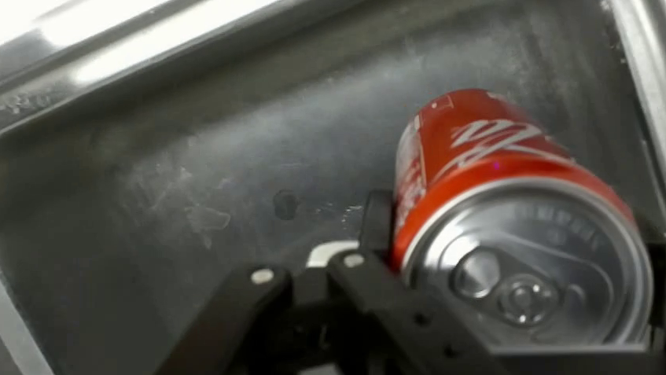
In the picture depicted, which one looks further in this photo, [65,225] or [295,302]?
[65,225]

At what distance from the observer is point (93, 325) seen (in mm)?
377

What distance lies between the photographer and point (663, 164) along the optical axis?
24.0 cm

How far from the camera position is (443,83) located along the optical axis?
37.9 centimetres

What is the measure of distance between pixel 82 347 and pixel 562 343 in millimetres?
318

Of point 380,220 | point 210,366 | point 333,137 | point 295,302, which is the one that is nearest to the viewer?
point 210,366

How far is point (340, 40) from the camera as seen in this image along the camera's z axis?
0.385 m

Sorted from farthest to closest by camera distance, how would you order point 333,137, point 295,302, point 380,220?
point 333,137
point 380,220
point 295,302

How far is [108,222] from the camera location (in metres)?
0.404

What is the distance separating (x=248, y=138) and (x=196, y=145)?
0.123 ft

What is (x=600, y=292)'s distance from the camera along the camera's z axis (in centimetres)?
12.6

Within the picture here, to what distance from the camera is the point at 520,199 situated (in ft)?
0.410

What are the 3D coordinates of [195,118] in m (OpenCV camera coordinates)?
(-0.095, -0.049, 0.414)

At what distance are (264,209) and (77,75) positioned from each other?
183mm

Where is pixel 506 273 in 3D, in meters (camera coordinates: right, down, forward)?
(0.039, 0.019, 0.127)

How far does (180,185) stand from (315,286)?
319 mm

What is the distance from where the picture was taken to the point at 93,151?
39.7cm

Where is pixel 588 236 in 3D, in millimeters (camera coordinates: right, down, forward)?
(57, 11, 125)

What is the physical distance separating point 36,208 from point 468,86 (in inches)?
10.65

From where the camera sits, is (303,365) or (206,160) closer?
(303,365)

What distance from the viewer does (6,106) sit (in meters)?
0.283

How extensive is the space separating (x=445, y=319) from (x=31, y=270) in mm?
310

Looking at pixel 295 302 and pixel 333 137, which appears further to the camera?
pixel 333 137
